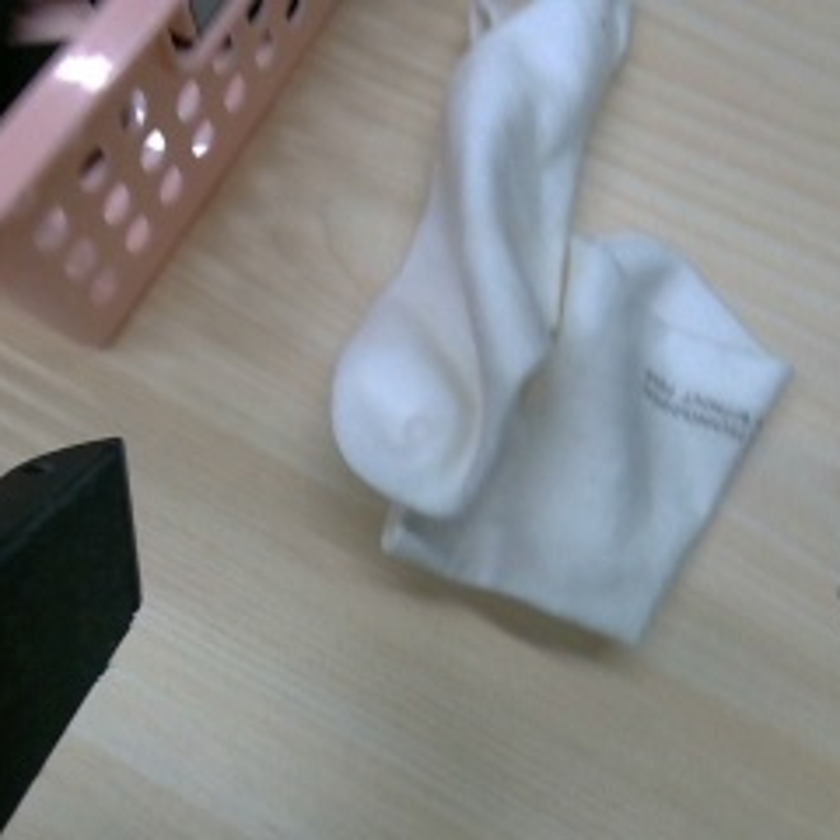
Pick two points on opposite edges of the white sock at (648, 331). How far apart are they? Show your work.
True span ≈ 10.3 cm
Endpoints: (415, 242), (781, 382)
Span in the image = √((781 - 415)² + (382 - 242)²) = 392 px
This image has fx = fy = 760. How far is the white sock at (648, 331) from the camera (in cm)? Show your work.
Distance from the camera = focal length · true span / span in the image = 760 · 10.3 / 392 = 20.0 cm
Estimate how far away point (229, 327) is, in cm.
20.2
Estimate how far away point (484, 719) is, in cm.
18.2
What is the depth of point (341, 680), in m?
0.184
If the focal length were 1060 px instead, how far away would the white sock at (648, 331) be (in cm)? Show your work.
Distance from the camera = focal length · true span / span in the image = 1060 · 10.3 / 392 = 27.9 cm
